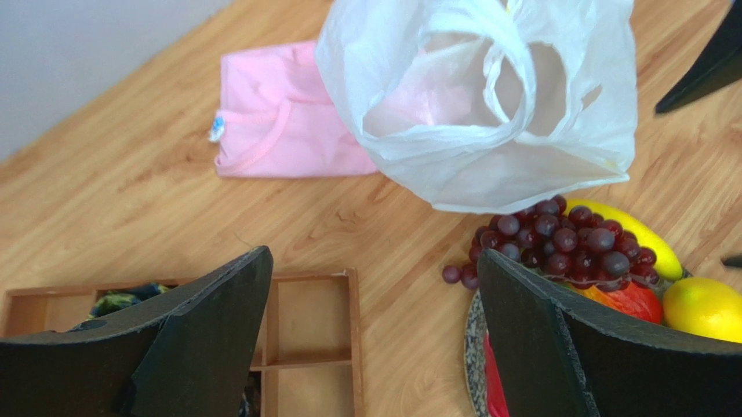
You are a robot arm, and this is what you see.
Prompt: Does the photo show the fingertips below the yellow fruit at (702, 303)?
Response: no

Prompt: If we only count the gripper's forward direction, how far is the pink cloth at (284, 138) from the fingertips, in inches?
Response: 10.4 inches

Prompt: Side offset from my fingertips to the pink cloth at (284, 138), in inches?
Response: 4.3 inches left

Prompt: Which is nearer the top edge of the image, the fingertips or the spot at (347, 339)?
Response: the fingertips

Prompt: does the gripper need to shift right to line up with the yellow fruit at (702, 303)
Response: yes

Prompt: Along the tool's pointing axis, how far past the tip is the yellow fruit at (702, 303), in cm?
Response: 7.2 centimetres

